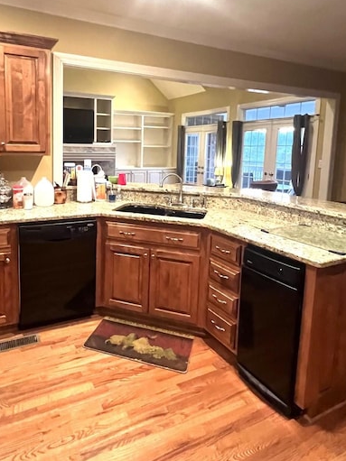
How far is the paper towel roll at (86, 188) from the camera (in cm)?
311.5
